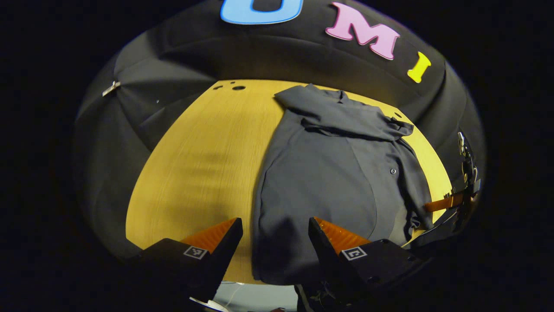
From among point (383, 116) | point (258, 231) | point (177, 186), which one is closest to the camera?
point (258, 231)

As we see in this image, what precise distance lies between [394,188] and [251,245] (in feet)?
1.057

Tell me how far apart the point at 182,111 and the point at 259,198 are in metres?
0.642

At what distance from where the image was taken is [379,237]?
0.164 meters

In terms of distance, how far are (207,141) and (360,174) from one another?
0.337m

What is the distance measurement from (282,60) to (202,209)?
61.3 centimetres

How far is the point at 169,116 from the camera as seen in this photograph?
0.494 m

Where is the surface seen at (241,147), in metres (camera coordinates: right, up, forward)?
(-0.070, 0.026, 0.270)

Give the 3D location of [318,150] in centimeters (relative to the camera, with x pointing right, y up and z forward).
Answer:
(8.9, 2.2, 28.4)

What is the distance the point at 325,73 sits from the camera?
48.2cm

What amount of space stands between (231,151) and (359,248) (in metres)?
0.264

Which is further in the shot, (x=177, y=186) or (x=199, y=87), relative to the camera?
(x=199, y=87)

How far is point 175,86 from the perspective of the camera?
417 millimetres

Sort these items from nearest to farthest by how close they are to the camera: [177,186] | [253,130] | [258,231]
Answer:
[258,231] < [177,186] < [253,130]

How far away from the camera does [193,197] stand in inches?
7.71

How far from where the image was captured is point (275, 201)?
208mm

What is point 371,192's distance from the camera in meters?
0.227

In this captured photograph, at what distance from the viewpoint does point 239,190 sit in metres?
0.213

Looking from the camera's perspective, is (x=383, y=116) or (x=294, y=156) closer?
(x=294, y=156)

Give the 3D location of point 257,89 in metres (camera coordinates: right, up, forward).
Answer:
(-0.074, 0.309, 0.470)

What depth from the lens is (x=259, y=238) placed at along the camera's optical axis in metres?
0.167

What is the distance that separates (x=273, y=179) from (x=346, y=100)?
1.579ft

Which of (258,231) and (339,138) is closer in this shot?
(258,231)
